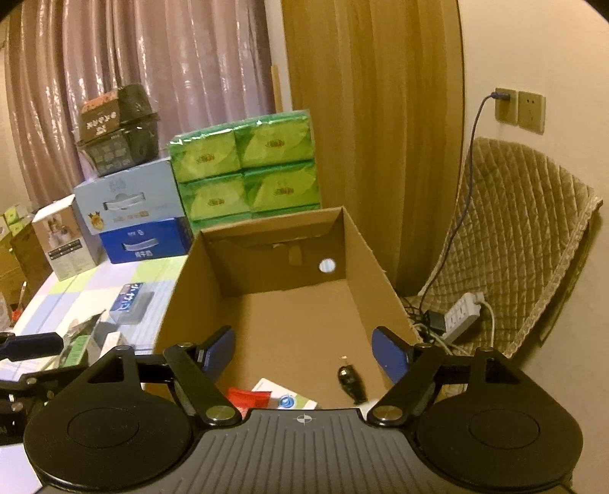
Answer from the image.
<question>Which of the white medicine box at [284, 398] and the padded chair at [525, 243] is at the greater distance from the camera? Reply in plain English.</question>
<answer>Comparing the padded chair at [525, 243] and the white medicine box at [284, 398], the more distant object is the padded chair.</answer>
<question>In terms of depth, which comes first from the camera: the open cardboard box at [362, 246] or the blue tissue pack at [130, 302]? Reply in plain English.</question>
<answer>Of the open cardboard box at [362, 246] and the blue tissue pack at [130, 302], the one in front from the camera's view is the open cardboard box.</answer>
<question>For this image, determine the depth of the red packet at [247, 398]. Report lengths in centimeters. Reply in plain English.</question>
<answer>In this image, the depth of the red packet at [247, 398] is roughly 25.2 centimeters.</answer>
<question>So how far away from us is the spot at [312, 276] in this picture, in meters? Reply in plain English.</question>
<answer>In this image, the depth of the spot at [312, 276] is roughly 0.450 meters.</answer>
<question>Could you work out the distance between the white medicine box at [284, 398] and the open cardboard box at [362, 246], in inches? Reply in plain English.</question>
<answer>A straight line from the white medicine box at [284, 398] to the open cardboard box at [362, 246] would be 7.5 inches long.</answer>
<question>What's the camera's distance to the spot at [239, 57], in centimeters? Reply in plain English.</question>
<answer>The spot at [239, 57] appears at a camera distance of 111.0 centimeters.</answer>
